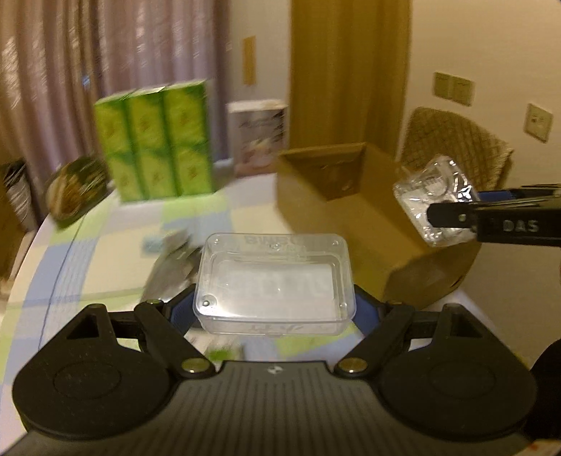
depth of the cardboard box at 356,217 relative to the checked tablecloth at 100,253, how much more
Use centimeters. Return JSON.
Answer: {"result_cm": 11.1}
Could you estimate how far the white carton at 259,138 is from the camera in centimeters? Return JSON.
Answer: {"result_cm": 63.7}
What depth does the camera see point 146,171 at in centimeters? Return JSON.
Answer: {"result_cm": 54.9}
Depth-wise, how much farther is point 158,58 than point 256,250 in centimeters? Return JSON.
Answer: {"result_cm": 98.9}
